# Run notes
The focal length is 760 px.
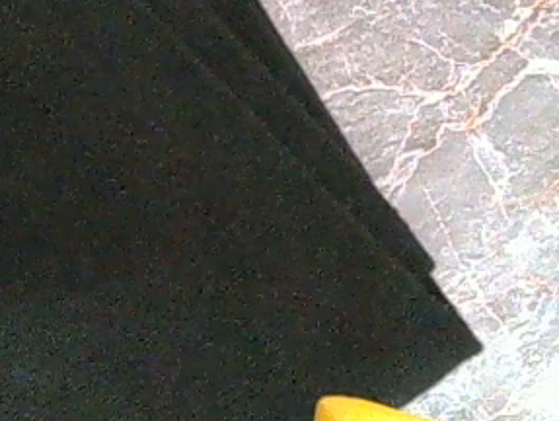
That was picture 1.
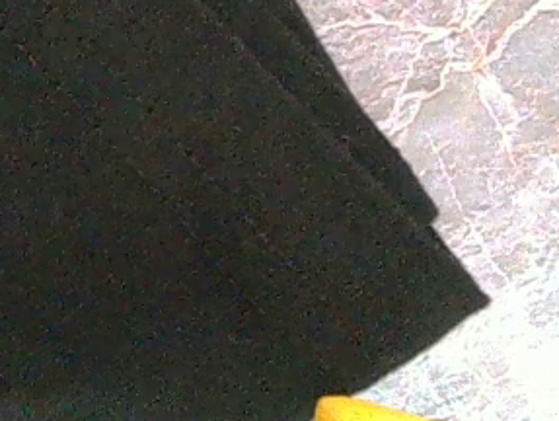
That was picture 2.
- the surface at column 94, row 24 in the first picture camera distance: 4 in
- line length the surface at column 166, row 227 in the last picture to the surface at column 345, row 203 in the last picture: 1 in
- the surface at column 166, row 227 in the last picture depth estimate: 4 in
